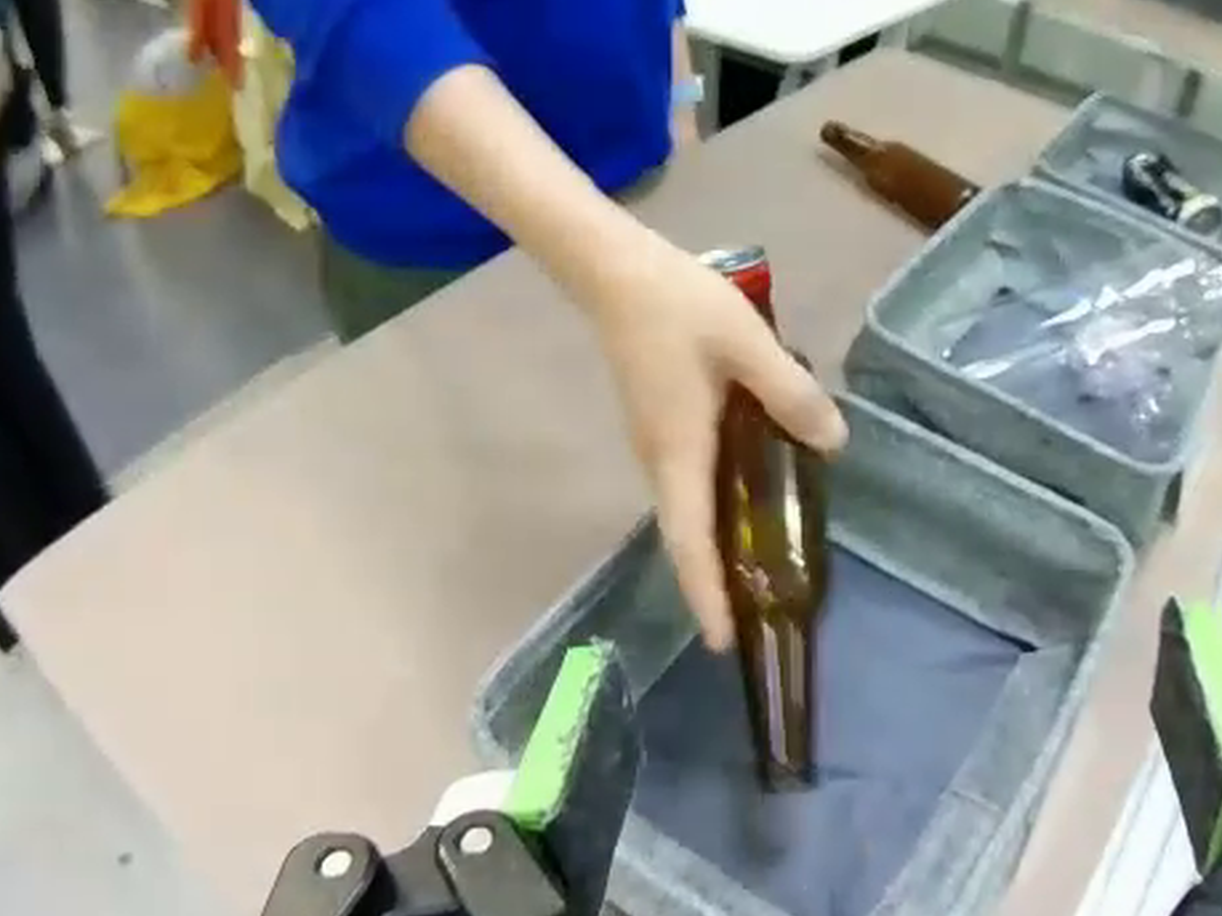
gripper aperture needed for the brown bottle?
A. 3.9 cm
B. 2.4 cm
A
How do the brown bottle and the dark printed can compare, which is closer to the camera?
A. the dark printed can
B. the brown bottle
B
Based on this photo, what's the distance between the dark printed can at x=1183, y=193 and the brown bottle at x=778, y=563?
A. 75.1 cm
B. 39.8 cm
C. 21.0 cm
A
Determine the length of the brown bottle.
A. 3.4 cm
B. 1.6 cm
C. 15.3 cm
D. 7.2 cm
C
